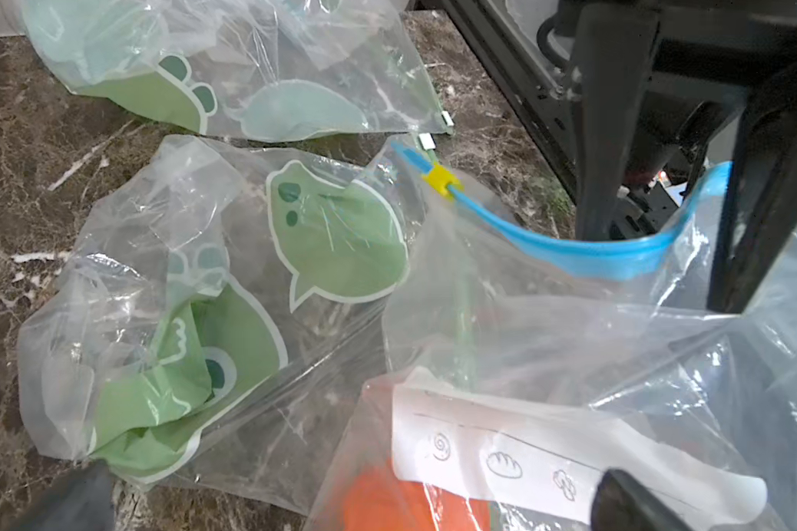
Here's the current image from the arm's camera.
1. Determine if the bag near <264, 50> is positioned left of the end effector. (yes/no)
yes
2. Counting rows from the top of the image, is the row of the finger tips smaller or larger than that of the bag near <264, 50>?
larger
